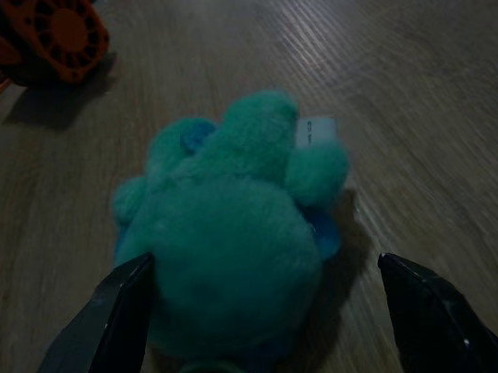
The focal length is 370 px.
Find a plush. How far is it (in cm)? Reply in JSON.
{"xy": [224, 198], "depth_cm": 10.5}
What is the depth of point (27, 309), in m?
0.188
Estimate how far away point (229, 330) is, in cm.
10.4
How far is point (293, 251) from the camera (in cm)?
10.2
